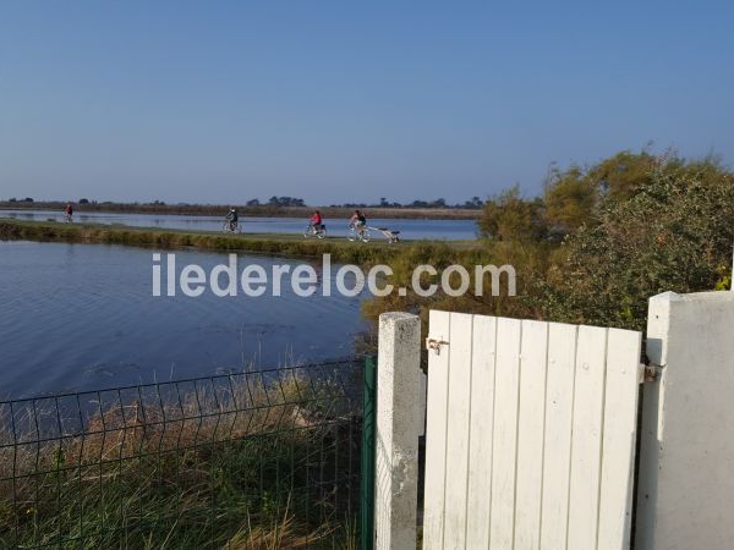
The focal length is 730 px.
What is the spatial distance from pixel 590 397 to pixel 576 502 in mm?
507

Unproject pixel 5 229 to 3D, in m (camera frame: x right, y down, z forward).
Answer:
(-28.17, -3.57, 55.69)

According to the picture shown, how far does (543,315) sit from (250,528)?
6.46 meters

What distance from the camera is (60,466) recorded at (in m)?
4.75

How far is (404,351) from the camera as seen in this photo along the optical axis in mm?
3893

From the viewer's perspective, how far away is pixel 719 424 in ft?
11.1

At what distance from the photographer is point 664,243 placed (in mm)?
7064

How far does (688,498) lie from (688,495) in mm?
11

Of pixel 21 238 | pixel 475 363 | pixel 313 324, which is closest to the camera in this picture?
pixel 475 363

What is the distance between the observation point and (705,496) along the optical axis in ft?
11.2

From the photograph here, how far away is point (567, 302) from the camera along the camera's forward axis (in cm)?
753

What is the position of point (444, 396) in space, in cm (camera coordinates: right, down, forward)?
(42, 66, 396)

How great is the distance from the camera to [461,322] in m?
3.85

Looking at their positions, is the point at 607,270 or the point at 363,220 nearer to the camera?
the point at 607,270

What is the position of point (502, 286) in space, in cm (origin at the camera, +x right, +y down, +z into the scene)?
(240, 21, 1311)

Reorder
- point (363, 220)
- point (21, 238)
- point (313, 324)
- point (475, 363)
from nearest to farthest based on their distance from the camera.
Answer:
point (475, 363)
point (313, 324)
point (363, 220)
point (21, 238)

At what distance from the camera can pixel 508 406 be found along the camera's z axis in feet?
11.9

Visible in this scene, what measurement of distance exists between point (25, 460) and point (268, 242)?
34717 mm

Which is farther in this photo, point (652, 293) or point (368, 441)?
point (652, 293)

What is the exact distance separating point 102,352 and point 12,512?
1213cm

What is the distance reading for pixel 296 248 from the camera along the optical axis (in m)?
38.1

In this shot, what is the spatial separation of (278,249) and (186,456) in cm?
3361

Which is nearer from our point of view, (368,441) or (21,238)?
(368,441)
